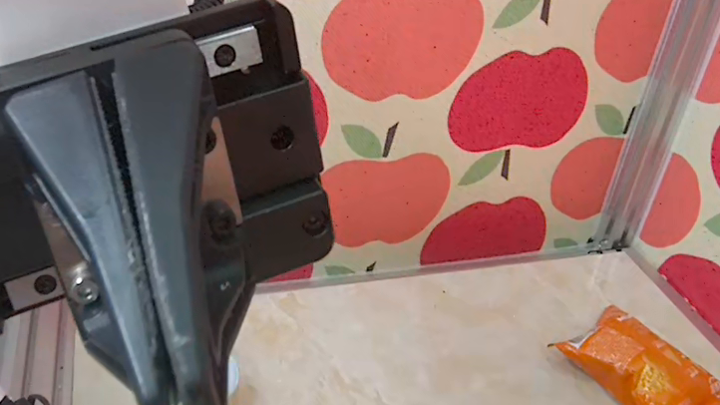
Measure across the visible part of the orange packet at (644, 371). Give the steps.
Real size ≈ 8.0 cm
Opposite edges: (618, 400), (670, 344)
Apparent size = √((670 - 618)² + (400 - 344)²) = 76 px
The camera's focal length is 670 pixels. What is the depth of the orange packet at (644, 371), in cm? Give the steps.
Distance = focal length × real size / apparent size = 670 × 8.0 / 76 = 70.5 cm
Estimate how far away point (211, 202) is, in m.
0.166
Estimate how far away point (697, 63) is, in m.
0.804
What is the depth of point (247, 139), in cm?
18.8
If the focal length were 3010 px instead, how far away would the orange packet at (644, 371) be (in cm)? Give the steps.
Distance = focal length × real size / apparent size = 3010 × 8.0 / 76 = 316.8 cm
